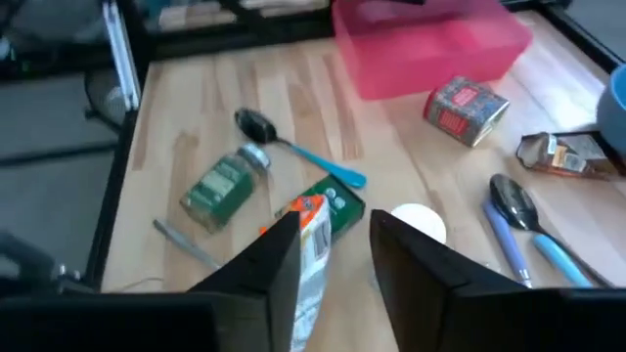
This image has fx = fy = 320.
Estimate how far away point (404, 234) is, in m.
0.089
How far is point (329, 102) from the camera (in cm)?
47.9
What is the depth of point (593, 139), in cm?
40.8
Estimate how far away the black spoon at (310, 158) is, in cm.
42.6
